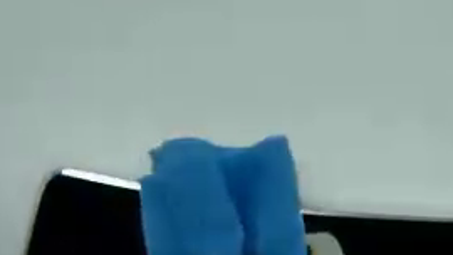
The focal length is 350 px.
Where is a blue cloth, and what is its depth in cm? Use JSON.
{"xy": [222, 208], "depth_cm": 11.2}
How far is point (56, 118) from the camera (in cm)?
18.5
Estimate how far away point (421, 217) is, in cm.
11.8
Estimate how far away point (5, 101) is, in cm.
20.2
